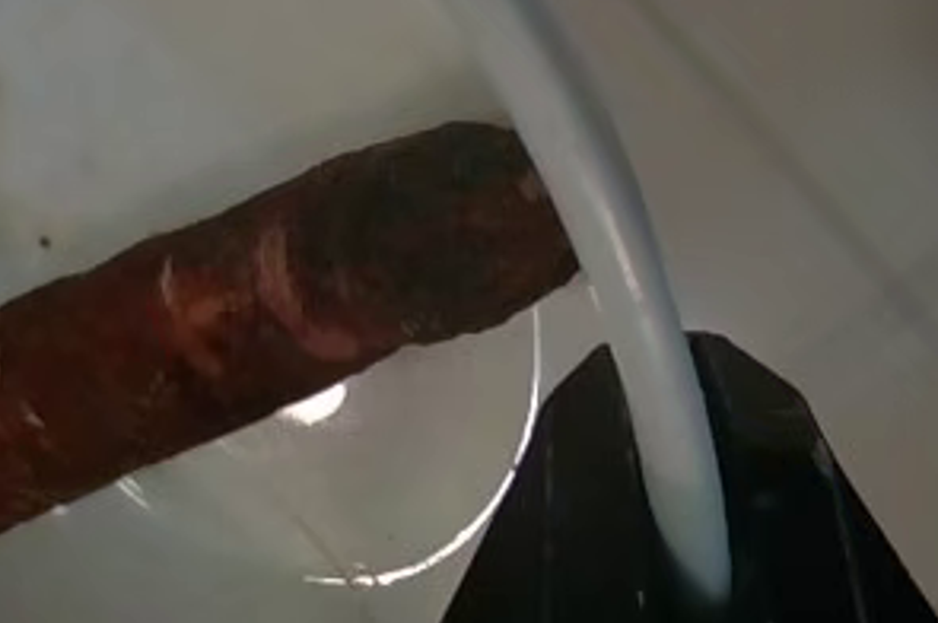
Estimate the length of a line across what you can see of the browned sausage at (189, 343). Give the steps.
Physical size ≈ 2.0 cm
Endpoints: (147, 243), (227, 433)
Size in pixels = √((227 − 147)² + (433 − 243)²) = 206 px
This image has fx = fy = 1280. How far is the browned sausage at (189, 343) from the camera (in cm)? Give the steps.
Distance from the camera = focal length × physical size / size in pixels = 1280 × 2.0 / 206 = 12.4 cm
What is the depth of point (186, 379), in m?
0.123
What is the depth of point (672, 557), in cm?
7.6
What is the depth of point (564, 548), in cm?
7.3
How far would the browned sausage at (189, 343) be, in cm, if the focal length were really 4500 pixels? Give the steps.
Distance from the camera = focal length × physical size / size in pixels = 4500 × 2.0 / 206 = 43.7 cm
